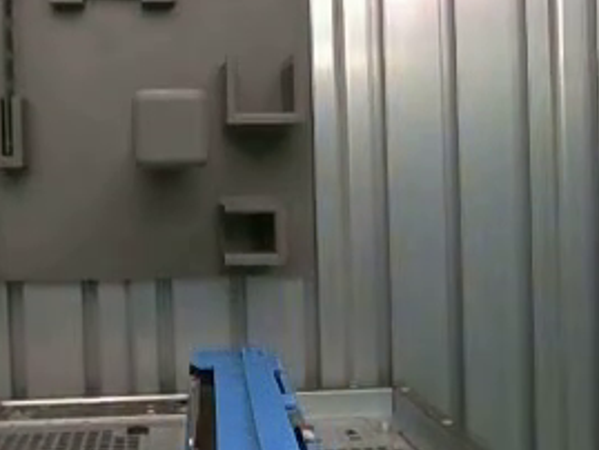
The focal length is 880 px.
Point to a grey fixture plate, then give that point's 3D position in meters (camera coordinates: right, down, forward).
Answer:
(105, 72), at (-0.102, -0.080, 0.456)

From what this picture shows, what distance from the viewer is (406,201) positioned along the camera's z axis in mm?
492

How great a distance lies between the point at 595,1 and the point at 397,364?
229mm

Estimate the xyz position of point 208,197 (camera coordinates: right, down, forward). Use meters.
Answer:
(-0.049, -0.015, 0.468)

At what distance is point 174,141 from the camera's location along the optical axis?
32.5 cm

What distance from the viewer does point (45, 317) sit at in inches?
18.23

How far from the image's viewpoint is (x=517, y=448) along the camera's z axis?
0.51 metres

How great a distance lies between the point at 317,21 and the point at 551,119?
14.1 cm

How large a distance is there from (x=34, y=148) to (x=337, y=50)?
17.2cm

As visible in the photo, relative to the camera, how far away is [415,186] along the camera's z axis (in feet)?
1.61

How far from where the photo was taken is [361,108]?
0.49m

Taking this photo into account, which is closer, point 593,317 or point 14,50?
point 14,50

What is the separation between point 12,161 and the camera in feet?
1.41

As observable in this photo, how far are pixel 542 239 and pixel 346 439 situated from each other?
17.2cm

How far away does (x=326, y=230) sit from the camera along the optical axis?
48.5 cm

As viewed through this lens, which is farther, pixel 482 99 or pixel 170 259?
pixel 482 99

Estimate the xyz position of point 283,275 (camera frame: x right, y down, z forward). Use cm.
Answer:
(-0.9, 2.7, 48.0)
